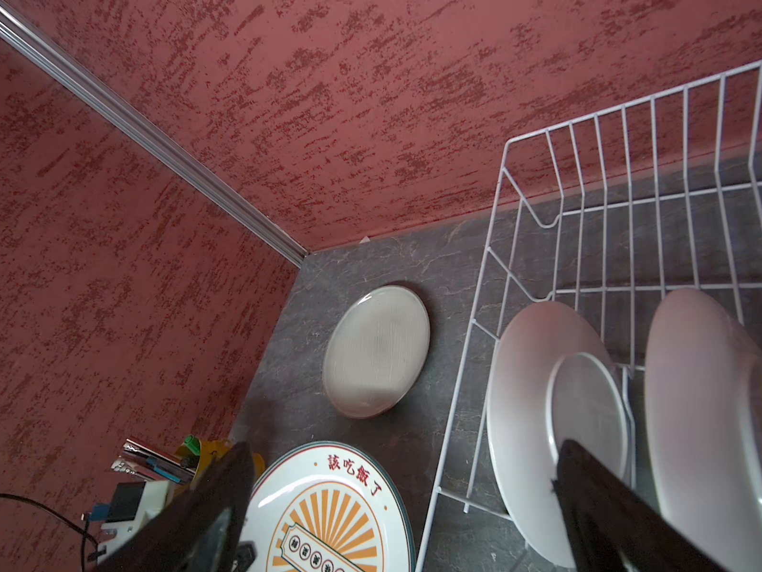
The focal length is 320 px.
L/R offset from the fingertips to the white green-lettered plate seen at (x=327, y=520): Left by 79 mm.
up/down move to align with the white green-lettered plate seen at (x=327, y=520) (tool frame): Down by 277 mm.
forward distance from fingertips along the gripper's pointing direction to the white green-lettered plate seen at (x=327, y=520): 137 mm.
